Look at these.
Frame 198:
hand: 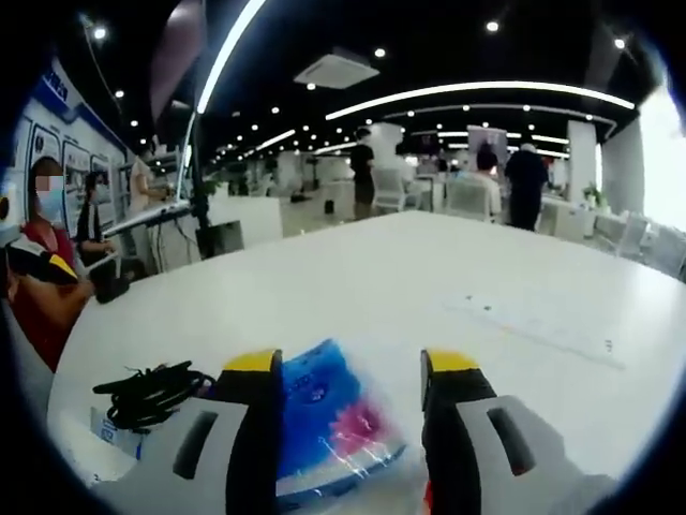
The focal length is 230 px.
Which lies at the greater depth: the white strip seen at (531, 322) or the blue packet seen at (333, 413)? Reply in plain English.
The white strip is deeper.
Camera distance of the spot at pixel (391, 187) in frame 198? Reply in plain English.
That's 105.3 in.
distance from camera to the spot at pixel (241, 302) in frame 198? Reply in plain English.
11.6 in.
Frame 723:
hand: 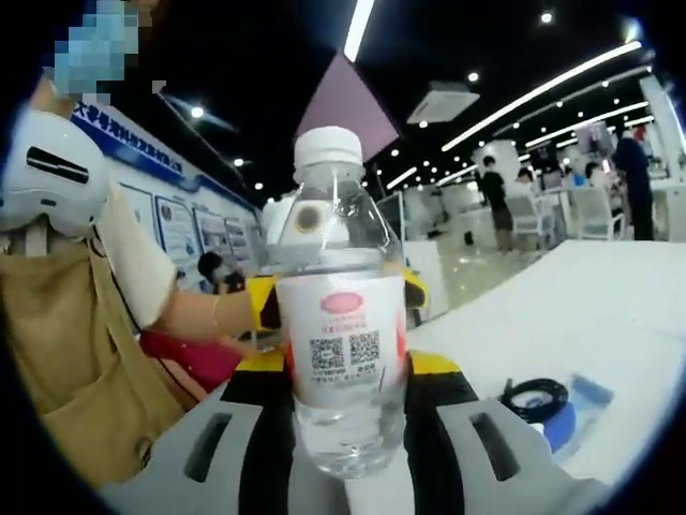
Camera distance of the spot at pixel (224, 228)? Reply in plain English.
That's 123.4 in.
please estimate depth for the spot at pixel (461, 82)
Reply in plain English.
I'd estimate 90.2 in.
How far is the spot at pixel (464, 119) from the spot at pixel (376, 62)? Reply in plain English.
~108.4 in
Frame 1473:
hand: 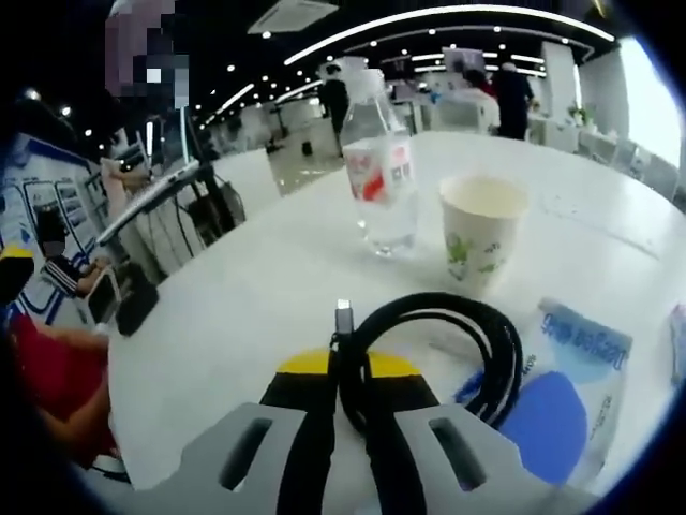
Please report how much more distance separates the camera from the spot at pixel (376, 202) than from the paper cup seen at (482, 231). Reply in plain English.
I'd say 2.6 in.
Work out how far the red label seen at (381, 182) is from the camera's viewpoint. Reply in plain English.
Roughly 7.0 in from the viewpoint.
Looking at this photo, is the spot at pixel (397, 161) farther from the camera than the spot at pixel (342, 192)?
no
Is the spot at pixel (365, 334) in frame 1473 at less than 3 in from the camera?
no
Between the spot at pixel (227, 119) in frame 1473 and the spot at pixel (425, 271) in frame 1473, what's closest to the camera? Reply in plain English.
The spot at pixel (425, 271) in frame 1473 is nearer the lens.
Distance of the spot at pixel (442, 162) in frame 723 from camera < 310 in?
yes
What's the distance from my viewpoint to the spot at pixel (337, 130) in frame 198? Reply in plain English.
Somewhere near 202.3 in.
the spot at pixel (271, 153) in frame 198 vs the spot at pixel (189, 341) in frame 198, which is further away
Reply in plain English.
That's the spot at pixel (271, 153) in frame 198.
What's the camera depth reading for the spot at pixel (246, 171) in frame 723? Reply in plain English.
Approximately 149.7 in.
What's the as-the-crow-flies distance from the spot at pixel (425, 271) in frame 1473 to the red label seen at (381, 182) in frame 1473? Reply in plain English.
Best guess: 3.5 in.
